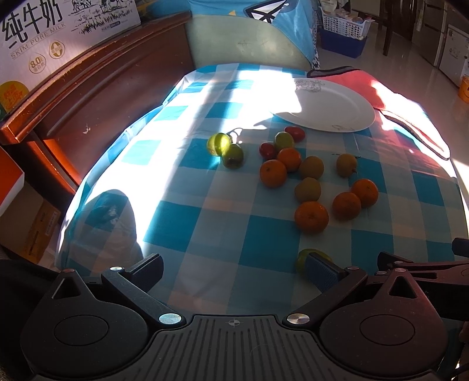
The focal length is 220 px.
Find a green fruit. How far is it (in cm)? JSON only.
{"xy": [219, 142], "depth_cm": 27.5}
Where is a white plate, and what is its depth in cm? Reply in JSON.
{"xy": [315, 103], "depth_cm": 35.0}
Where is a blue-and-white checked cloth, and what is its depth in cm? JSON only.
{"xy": [228, 241], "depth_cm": 22.4}
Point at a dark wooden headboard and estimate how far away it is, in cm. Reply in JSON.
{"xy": [66, 124], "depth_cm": 21.9}
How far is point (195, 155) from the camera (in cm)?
30.2
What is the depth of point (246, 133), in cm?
31.8
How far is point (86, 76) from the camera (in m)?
0.21
